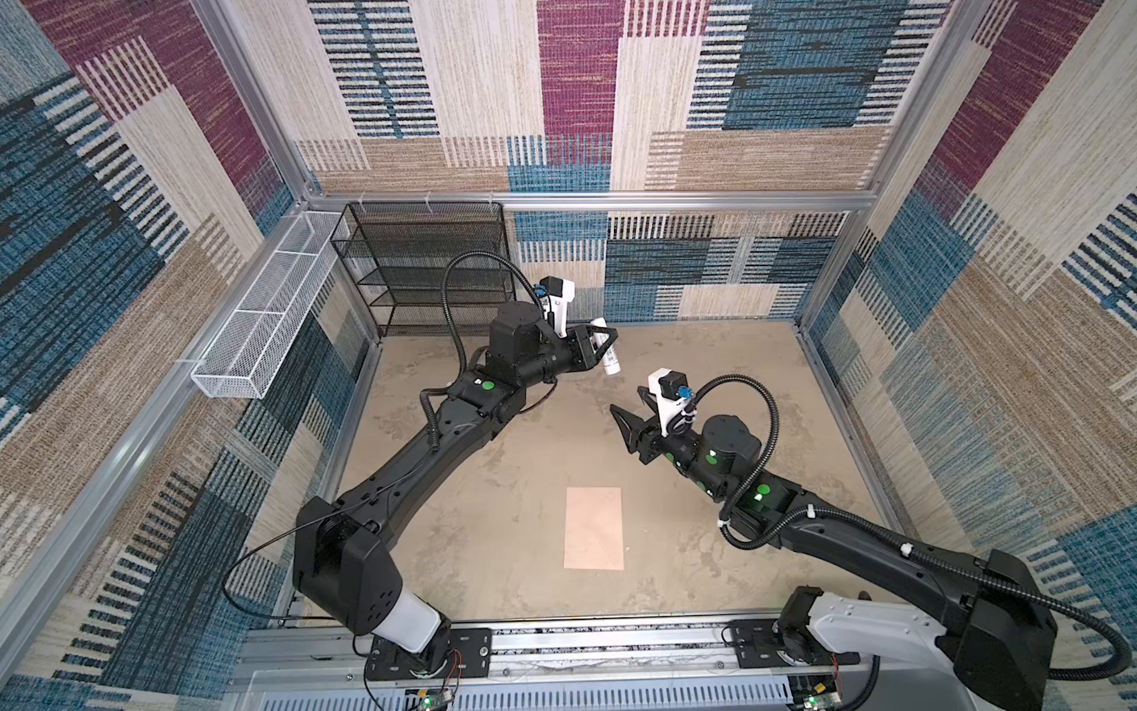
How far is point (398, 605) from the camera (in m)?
0.543
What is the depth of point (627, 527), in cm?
87.6
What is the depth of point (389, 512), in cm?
44.6
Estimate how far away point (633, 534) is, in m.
0.874
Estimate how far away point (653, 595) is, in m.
0.805
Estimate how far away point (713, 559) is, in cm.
84.2
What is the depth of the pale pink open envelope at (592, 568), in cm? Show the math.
Edges: (562, 567), (623, 570)
True span ~ 11.4 cm
Span in pixels = sqrt((623 - 562)**2 + (570 - 567)**2) = 61 px
Focal length ~ 450 px
Distance from the camera = focal length * true span / span in pixels = 450 * 11.4 / 61 = 84.1 cm
